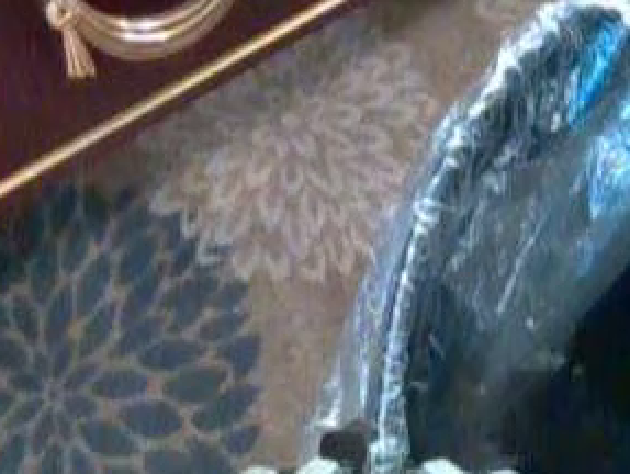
**Give me the depth of the spot at pixel (385, 325). I need it in centimeters. A rough figure will do. Number only.**
18

**How far into the scene is the spot at pixel (505, 238), counting from the camera? I need it in centimeters. A rough figure will do. Number only.**
20

**How much farther from the camera is the spot at pixel (216, 139) than the spot at pixel (104, 391)? I need it in centimeters. A rough figure will do. Number only.**
14

**Looking at this photo, is the spot at pixel (203, 69) farther from the camera than the spot at pixel (374, 422)? True or false?**
true

**Q: distance between the spot at pixel (468, 358) and the spot at pixel (104, 391)? I need it in centimeters. A rough figure will do. Number only.**
52

